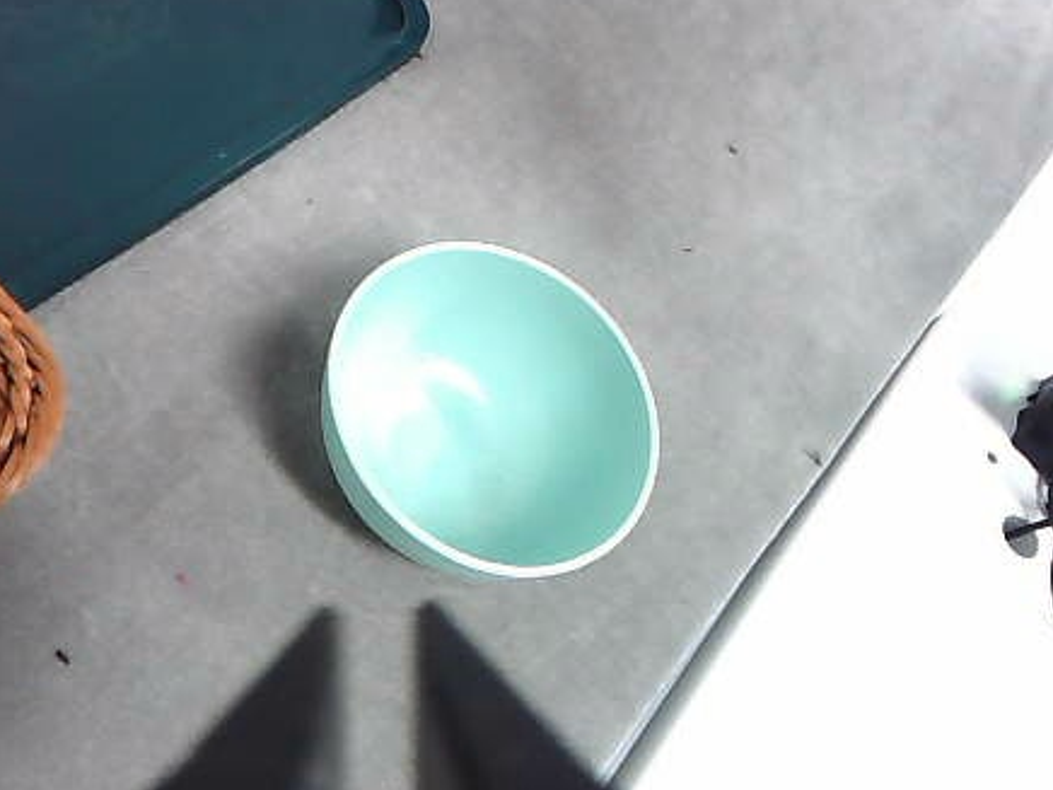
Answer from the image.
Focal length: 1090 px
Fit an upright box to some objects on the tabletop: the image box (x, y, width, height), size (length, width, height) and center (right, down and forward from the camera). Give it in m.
1. mint green bowl: [321, 242, 338, 335]; [0.120, 0.120, 0.045]; [-0.021, 0.009, 0.396] m

